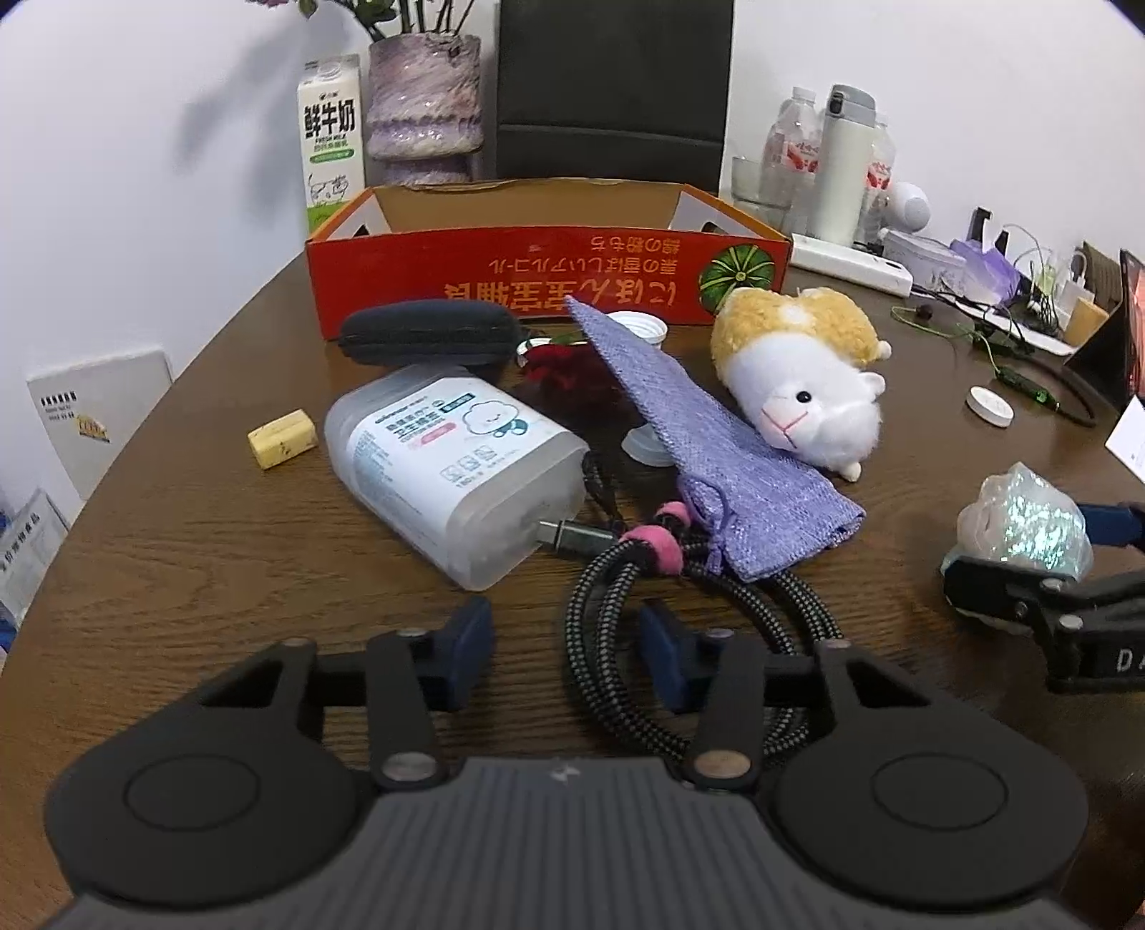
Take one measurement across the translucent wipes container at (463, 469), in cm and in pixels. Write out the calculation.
Actual size ≈ 6.4 cm
Edge pixels: (395, 531), (507, 395)
Size in pixels = sqrt((507 - 395)^2 + (531 - 395)^2) = 176 px
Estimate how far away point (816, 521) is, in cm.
19.2
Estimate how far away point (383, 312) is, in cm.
18.8
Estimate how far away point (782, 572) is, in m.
0.177
